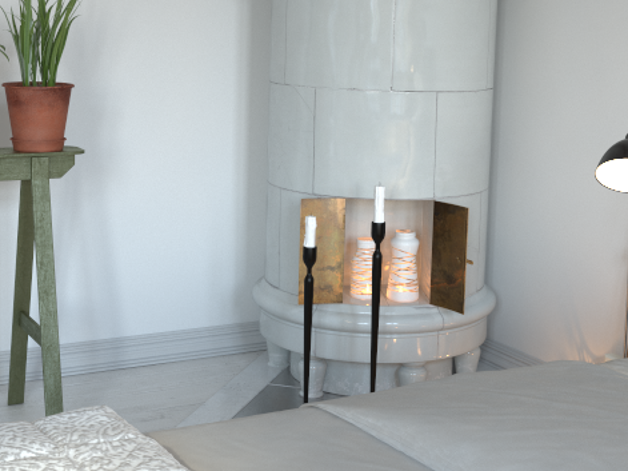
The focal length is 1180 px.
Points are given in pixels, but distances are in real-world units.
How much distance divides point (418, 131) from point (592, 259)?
26.0 inches

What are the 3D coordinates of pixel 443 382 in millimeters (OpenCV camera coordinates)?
(222, 250, 2041)

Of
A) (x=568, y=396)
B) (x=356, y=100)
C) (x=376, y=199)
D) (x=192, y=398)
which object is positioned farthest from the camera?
(x=192, y=398)

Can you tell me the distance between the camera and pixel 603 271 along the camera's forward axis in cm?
348

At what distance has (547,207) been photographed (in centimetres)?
369

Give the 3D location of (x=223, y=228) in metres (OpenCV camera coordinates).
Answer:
(-0.31, -0.02, 4.02)

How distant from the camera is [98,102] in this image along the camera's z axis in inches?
147

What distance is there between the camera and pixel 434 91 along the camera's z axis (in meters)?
3.39

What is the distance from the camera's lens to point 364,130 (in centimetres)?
339

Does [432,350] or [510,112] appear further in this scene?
[510,112]

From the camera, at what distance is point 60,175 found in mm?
3206

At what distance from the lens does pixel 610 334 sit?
3479 millimetres

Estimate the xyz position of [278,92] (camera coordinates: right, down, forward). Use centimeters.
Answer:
(-11, -43, 357)

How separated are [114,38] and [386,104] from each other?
0.94 meters

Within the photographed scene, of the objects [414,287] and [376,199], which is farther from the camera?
[414,287]

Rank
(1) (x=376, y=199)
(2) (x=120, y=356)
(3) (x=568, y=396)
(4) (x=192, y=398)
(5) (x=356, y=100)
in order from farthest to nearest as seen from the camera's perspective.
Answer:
(2) (x=120, y=356)
(4) (x=192, y=398)
(5) (x=356, y=100)
(1) (x=376, y=199)
(3) (x=568, y=396)

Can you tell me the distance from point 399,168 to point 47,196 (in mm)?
988

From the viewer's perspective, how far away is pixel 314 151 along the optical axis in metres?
3.47

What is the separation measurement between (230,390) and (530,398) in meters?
1.92

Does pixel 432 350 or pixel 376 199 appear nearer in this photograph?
pixel 376 199

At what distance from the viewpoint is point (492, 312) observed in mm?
3982

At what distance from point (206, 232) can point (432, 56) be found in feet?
3.51

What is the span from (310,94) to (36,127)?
2.61 feet
